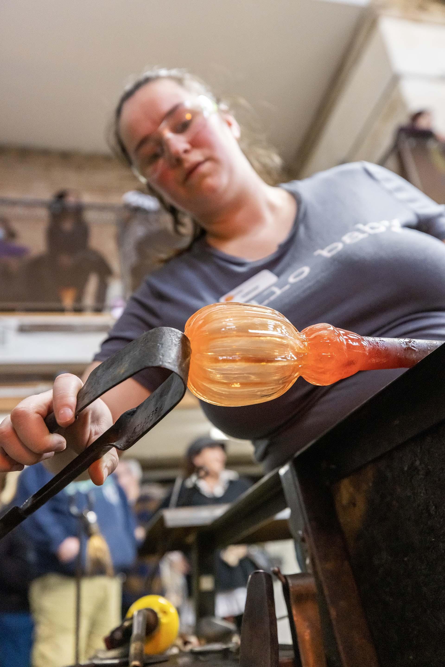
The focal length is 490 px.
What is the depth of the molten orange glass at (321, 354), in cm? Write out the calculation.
Edges: (190, 344), (440, 344)
Actual size ≈ 22.3 cm
Apparent size = 440 - 190 = 250 px
Distance = focal length × actual size / apparent size = 490 × 22.3 / 250 = 43.7 cm
